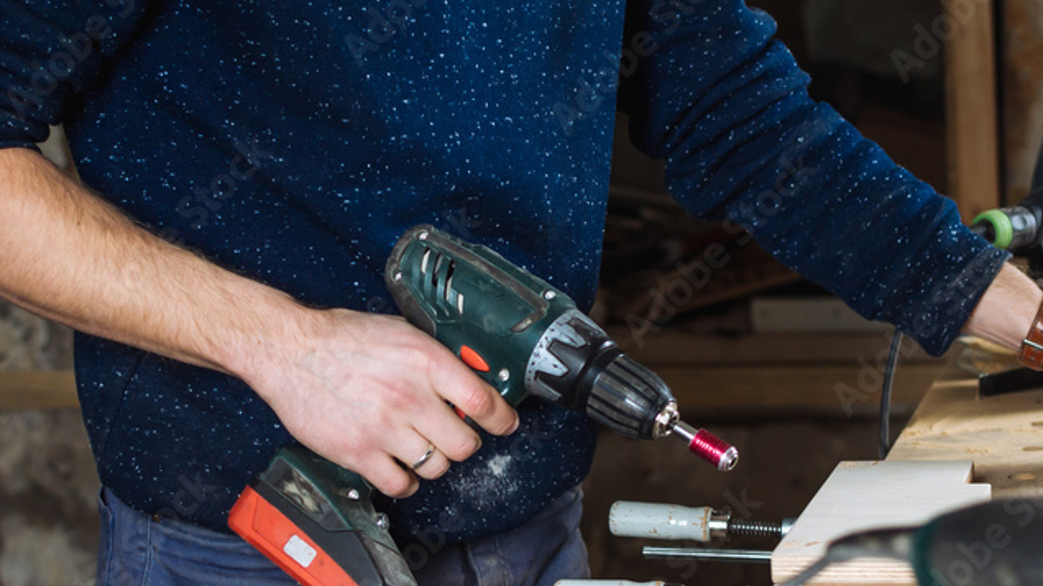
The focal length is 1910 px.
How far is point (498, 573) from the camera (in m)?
1.149
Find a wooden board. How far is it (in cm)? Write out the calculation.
Pixel: (869, 511)
Edge pixels: (769, 570), (973, 463)
Size in the image = sqrt((973 - 769)^2 + (570 - 463)^2) = 230 px
Actual size ≈ 12.9 cm
Depth = focal length * actual size / size in the image = 1910 * 12.9 / 230 = 107.1 cm
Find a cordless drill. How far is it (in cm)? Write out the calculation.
Pixel: (510, 363)
Edge pixels: (278, 565), (578, 309)
Size in the image = sqrt((578 - 278)^2 + (565 - 309)^2) = 394 px
Actual size ≈ 21.1 cm
Depth = focal length * actual size / size in the image = 1910 * 21.1 / 394 = 102.3 cm
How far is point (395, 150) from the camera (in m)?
1.078
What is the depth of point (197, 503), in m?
1.077
